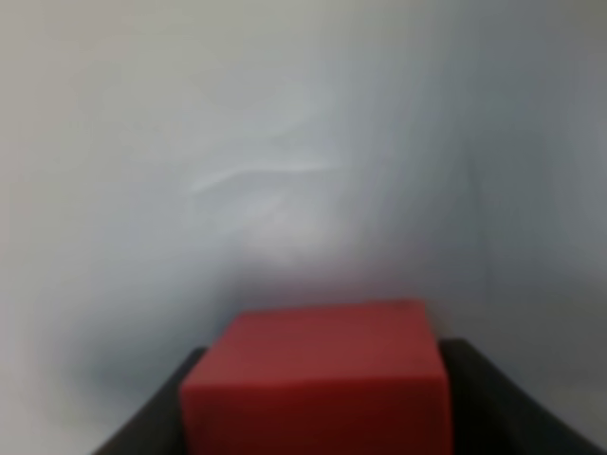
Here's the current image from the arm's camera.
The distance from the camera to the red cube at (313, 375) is 9.9 cm.
